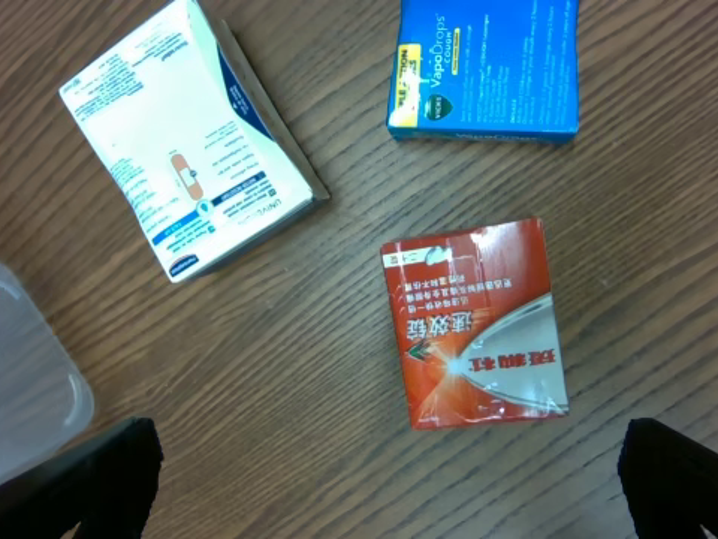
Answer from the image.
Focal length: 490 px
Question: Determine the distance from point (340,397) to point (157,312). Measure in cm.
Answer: 11.3 cm

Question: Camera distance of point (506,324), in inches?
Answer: 8.2 in

